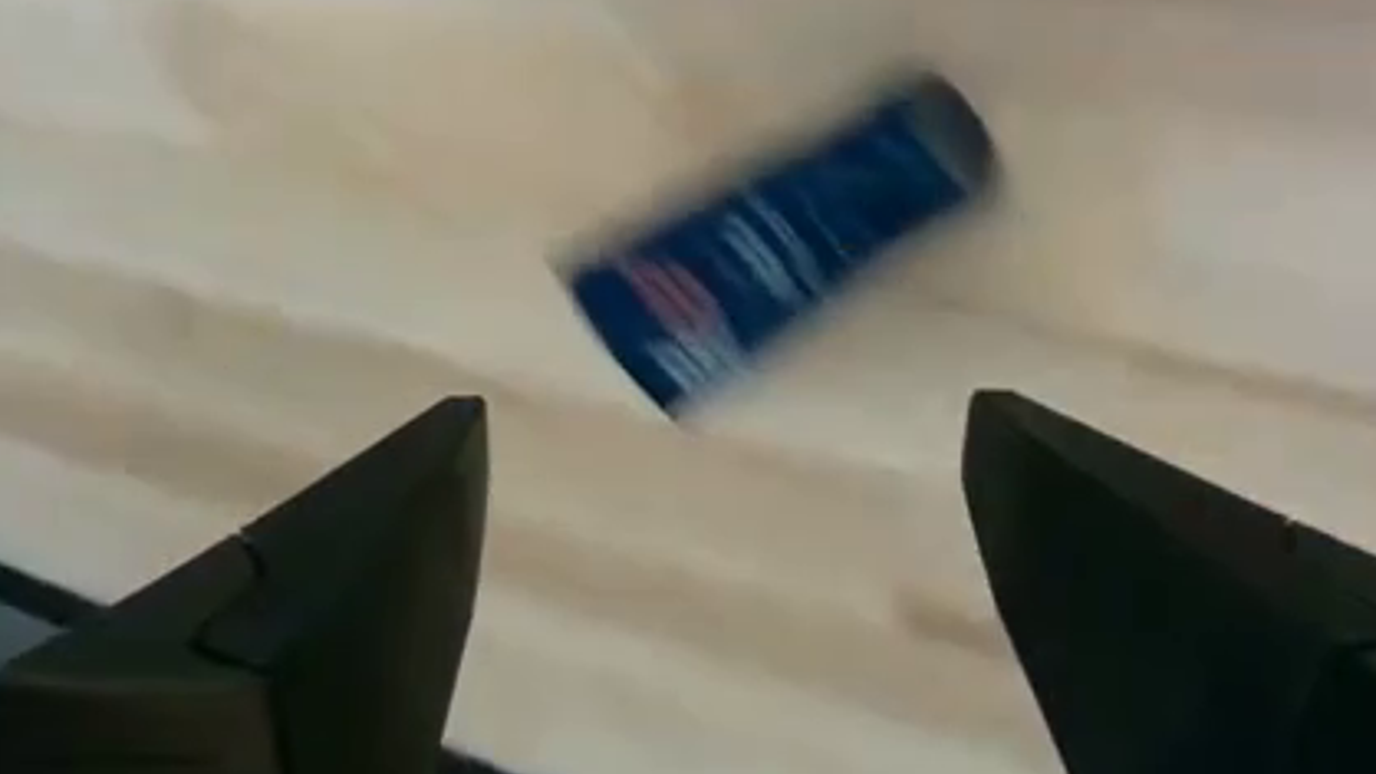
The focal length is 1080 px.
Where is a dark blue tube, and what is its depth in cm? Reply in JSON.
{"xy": [692, 294], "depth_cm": 23.8}
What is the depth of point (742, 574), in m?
0.272
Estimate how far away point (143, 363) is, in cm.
33.9
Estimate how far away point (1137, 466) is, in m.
0.090
